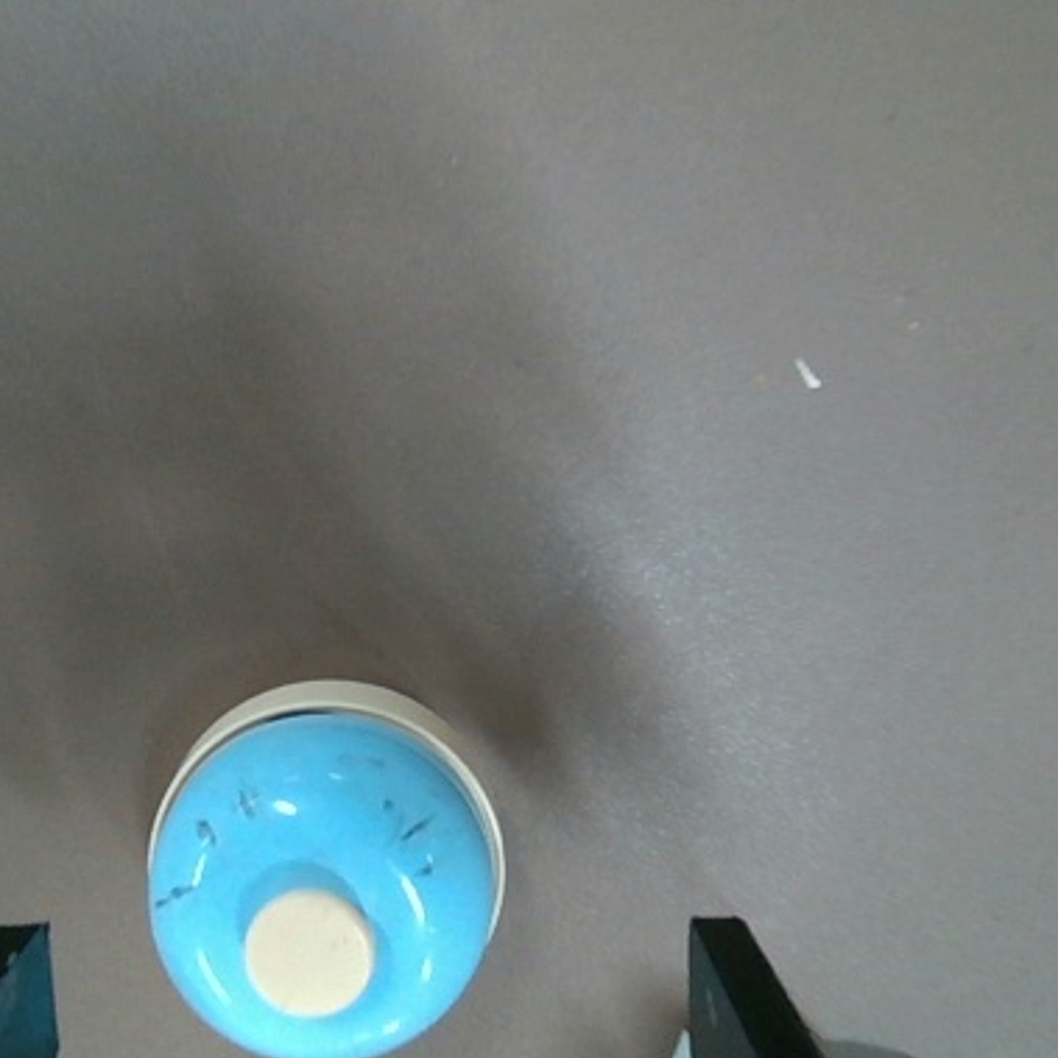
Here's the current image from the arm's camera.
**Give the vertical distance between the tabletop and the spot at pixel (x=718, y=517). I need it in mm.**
0

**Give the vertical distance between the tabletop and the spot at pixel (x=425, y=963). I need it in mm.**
36

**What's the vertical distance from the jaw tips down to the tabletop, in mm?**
35

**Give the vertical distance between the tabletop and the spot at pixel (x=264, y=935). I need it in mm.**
41

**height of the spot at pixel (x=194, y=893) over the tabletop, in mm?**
34

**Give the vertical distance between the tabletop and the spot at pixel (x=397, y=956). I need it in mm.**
37

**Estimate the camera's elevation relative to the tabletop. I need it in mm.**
191

